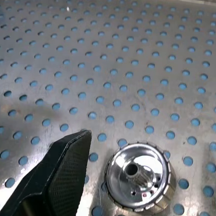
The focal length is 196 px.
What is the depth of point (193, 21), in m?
0.203
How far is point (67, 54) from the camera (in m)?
0.185
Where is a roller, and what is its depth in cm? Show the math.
Pixel: (138, 176)
Opposite edges: (133, 210), (148, 144)
Apparent size = √((148 - 133)² + (210 - 144)²) = 68 px
Physical size ≈ 3.5 cm
Distance = focal length · physical size / apparent size = 196 · 3.5 / 68 = 10.1 cm
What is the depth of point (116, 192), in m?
0.101
